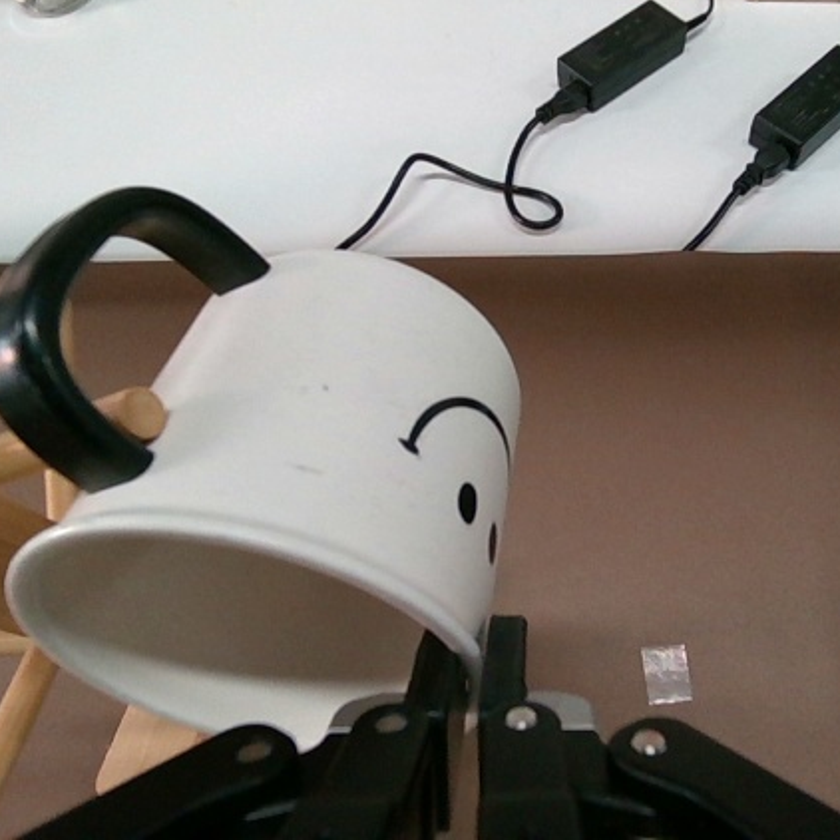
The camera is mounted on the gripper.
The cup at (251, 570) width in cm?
A gripper closing on the cup at (251, 570) needs an opening of about 8.7 cm.

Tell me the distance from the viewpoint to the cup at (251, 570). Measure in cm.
The distance between the lens and the cup at (251, 570) is 18.8 cm.

